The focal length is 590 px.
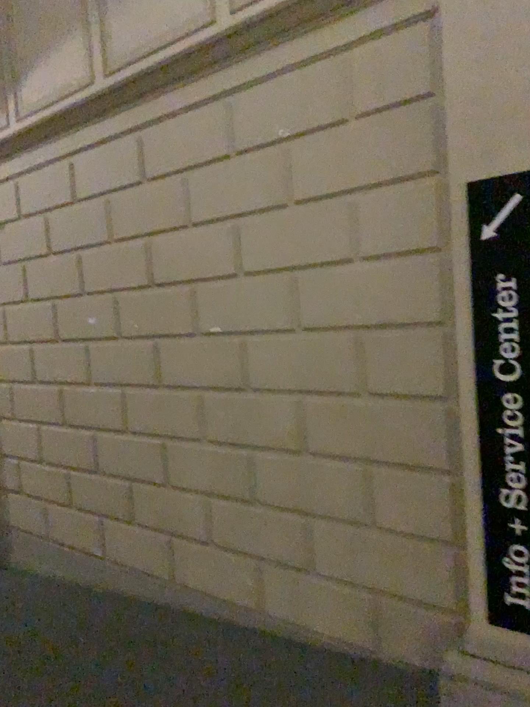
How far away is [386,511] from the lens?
95.4 inches

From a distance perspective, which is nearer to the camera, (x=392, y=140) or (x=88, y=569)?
(x=392, y=140)

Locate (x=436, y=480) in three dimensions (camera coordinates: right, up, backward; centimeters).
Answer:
(67, -52, -227)

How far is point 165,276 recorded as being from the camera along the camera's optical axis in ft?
10.4

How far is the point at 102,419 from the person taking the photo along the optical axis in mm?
3654

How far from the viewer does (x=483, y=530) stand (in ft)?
6.59

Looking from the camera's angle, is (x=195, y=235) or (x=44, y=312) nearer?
(x=195, y=235)

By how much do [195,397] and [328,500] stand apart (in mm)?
905

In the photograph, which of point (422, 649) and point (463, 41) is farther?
point (422, 649)

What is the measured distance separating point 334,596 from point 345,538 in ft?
0.96

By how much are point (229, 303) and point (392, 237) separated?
3.00 ft

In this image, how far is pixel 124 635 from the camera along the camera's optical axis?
10.2 ft

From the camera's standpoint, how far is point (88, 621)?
336 cm

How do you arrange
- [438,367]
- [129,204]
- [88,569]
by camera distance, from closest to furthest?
[438,367] < [129,204] < [88,569]

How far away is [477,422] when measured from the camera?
200 centimetres

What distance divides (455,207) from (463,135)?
0.27m

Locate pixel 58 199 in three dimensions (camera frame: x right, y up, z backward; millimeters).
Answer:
(-1324, 944, -3771)

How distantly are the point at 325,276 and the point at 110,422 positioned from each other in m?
1.79

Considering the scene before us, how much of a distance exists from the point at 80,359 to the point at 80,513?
1049mm

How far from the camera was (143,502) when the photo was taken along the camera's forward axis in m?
3.46

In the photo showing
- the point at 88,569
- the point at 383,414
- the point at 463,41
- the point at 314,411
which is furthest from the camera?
the point at 88,569

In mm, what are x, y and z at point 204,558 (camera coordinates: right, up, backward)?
(-321, -1142, -3158)

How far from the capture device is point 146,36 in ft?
10.3
